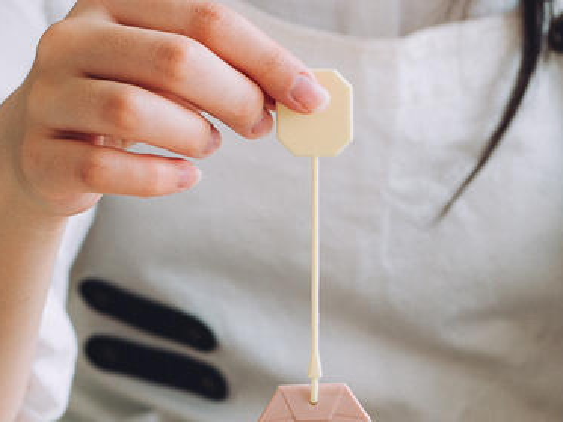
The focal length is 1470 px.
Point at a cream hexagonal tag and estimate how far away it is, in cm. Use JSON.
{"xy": [319, 122], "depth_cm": 51.2}
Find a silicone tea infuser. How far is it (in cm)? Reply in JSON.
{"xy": [314, 413], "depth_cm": 50.5}
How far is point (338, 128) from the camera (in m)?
0.512
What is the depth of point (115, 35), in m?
0.530
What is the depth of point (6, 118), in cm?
61.8
